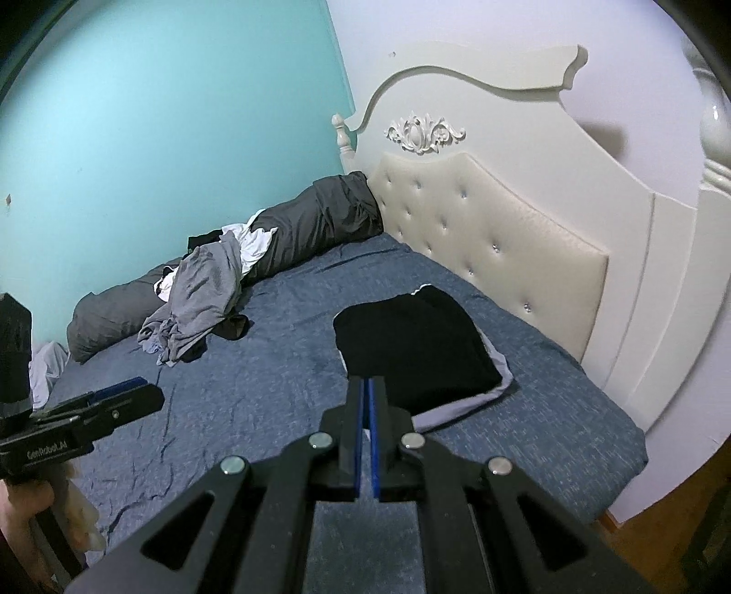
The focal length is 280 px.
Distance of pixel <439, 121> relative to pixel <376, 310>? In cm, please. Digits only.
44.2
Tell me the distance from the viewpoint to pixel <210, 395>. In cm, please. Digits only.
60.7
Report the depth value at pixel <439, 121>. In cm, please. Digits only.
49.5
Estimate the distance between the camera and pixel <242, 255>. In cm, please. Digits only.
103.3
Depth of pixel <511, 392> from the viewer? In cm, please. Digits only.
39.3
Let me know the depth of pixel <333, 395>. In cm, please. Digits only.
52.4
